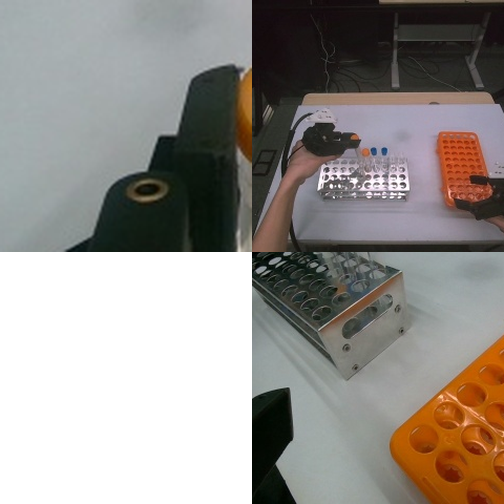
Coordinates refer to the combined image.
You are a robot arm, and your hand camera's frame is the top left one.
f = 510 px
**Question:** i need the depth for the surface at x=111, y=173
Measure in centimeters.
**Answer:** 28.8 cm

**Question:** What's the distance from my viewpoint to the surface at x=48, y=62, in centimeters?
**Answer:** 33.3 cm

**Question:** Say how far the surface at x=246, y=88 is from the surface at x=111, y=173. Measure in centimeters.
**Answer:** 19.8 cm

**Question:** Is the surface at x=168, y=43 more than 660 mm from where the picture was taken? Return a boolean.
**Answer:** False

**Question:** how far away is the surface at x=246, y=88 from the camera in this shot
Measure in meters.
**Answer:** 0.095 m

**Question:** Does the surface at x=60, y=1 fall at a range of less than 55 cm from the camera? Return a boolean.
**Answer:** True

